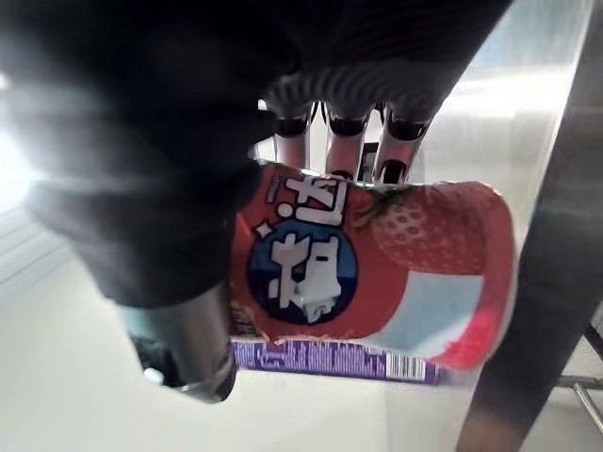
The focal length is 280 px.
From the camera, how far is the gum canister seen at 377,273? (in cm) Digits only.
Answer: 8.2
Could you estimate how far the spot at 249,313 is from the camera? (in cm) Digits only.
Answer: 8.4
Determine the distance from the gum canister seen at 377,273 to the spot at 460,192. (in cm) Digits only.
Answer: 3.7
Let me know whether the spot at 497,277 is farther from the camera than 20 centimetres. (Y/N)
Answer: N
